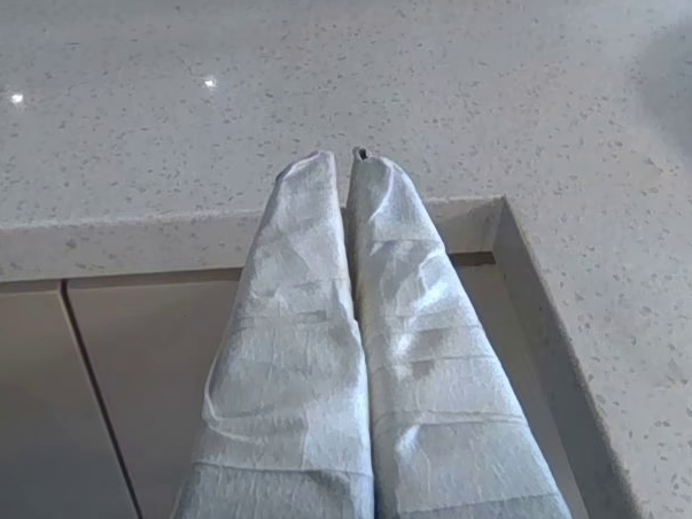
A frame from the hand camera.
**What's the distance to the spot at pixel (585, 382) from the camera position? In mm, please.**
around 295 mm

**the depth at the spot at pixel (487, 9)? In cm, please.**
around 47.6 cm

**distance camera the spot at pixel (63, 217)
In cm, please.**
around 33.3 cm

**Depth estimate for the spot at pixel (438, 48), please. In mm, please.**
around 442 mm

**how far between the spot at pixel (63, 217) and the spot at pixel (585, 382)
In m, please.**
around 0.235 m

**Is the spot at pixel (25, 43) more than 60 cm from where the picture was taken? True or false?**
false

